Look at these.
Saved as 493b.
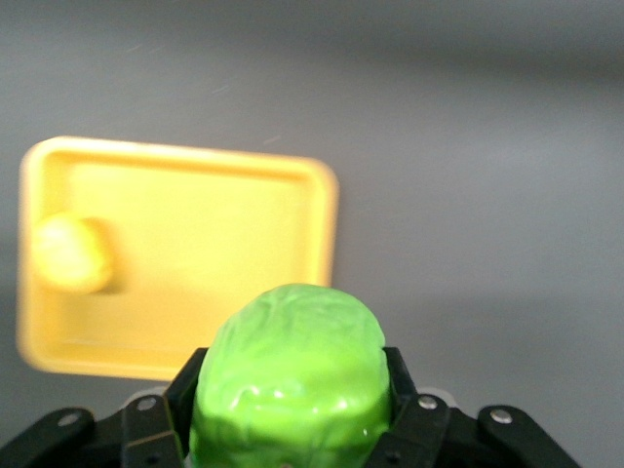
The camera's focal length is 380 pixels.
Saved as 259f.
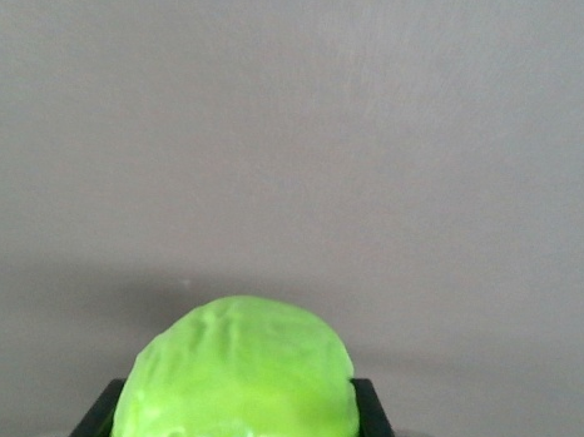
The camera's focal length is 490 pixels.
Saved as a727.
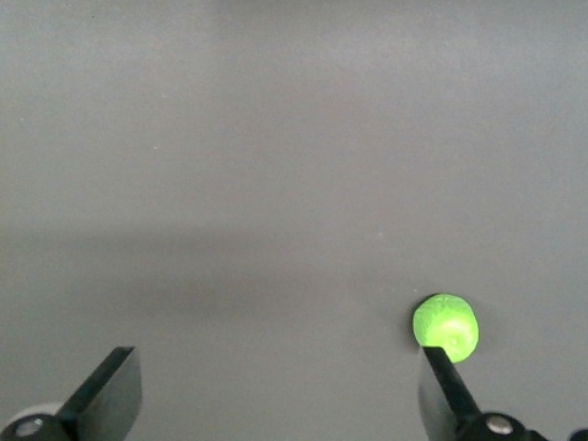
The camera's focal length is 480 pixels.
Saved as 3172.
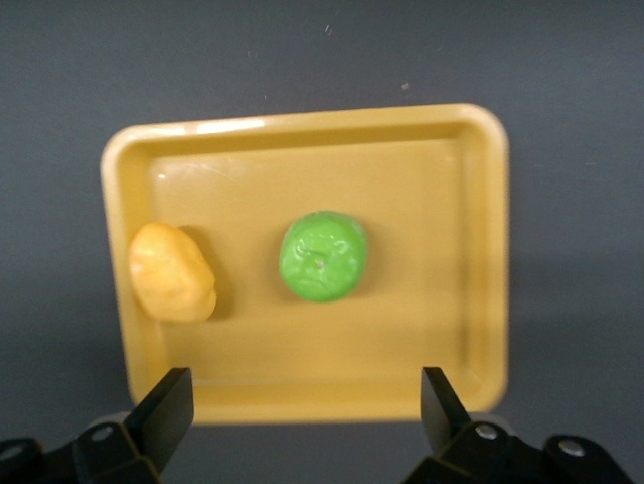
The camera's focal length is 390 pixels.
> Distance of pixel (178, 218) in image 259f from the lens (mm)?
Around 310 mm
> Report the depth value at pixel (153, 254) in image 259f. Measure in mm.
Around 313 mm
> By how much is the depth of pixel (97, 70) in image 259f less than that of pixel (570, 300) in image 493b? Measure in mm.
175 mm
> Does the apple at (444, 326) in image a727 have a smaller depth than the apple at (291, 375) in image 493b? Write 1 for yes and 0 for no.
0
